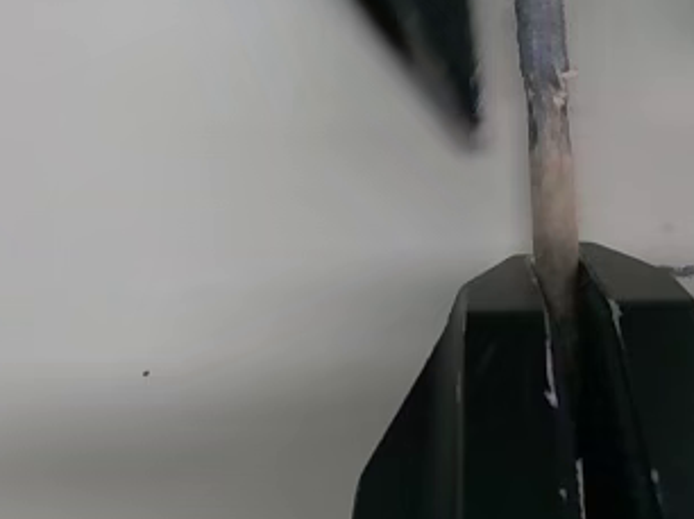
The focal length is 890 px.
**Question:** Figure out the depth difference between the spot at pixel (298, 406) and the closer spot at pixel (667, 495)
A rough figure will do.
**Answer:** 40 millimetres

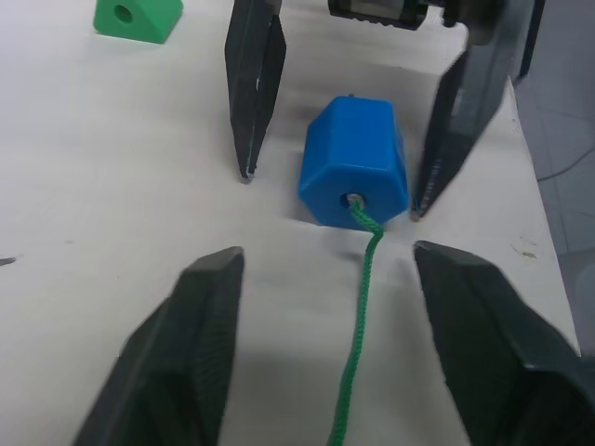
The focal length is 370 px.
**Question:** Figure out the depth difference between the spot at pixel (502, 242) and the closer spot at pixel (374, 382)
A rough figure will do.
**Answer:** 26 millimetres

